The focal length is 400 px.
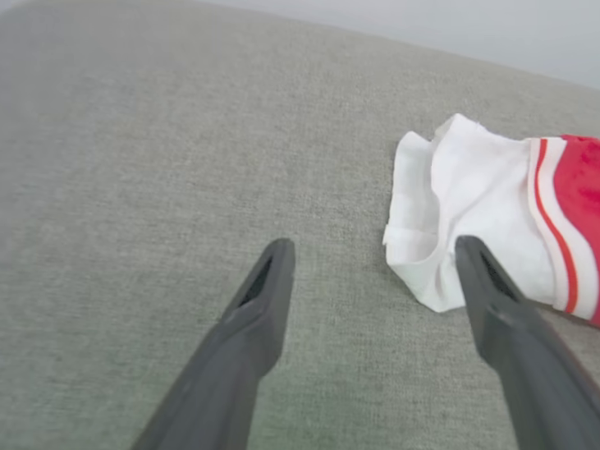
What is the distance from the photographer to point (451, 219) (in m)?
0.180

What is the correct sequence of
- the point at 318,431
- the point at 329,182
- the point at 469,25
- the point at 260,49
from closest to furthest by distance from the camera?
the point at 318,431 → the point at 329,182 → the point at 260,49 → the point at 469,25

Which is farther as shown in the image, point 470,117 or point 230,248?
point 470,117

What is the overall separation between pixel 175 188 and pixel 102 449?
0.114 metres

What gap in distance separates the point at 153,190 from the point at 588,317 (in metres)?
0.213

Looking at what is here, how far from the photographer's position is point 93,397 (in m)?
0.162

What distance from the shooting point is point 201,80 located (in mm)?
279

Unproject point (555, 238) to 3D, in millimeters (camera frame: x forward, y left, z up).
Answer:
(165, -113, -7)

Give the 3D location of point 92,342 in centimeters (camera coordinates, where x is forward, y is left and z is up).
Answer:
(17.3, 7.8, -4.4)

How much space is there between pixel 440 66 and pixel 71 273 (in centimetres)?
28.7

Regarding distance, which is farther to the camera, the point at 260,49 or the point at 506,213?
the point at 260,49

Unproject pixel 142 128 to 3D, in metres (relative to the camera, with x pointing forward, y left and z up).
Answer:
(0.246, 0.089, 0.056)

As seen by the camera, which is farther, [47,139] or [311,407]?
[47,139]

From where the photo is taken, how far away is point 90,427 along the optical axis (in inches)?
6.18

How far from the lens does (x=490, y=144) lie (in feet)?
0.642

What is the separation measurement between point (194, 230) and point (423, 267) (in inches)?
4.24

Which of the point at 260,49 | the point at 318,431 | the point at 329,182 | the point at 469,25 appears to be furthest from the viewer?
the point at 469,25

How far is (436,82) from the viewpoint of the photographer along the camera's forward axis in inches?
11.64

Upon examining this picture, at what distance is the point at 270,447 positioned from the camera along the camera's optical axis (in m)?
0.152

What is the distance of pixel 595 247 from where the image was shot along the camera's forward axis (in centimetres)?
15.6

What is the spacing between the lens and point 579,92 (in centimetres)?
31.2

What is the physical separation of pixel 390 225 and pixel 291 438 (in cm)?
9.9

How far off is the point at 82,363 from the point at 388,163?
0.169 meters
